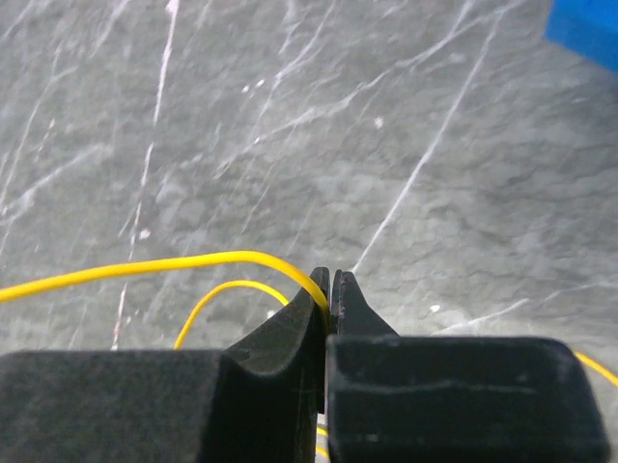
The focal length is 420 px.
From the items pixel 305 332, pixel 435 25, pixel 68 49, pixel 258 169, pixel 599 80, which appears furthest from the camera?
pixel 68 49

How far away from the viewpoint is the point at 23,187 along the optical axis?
1.161ft

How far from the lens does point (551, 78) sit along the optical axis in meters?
0.200

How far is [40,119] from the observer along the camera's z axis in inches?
13.80

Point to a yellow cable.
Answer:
[127,271]

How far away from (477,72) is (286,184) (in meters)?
0.126

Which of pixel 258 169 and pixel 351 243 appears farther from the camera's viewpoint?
pixel 258 169

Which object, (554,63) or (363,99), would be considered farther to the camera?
(363,99)

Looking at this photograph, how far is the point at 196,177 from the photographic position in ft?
0.939

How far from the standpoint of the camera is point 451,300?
0.215 m

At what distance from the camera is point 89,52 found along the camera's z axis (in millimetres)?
333

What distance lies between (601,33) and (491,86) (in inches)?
2.47

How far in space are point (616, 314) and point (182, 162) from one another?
0.879ft

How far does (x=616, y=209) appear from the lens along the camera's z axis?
18.6cm

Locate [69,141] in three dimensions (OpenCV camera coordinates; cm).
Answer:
(-18.1, -6.9, 33.6)

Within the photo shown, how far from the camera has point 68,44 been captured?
342 mm

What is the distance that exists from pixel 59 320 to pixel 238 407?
34.5 cm

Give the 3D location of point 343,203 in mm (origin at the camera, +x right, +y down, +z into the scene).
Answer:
(20, -17, 243)
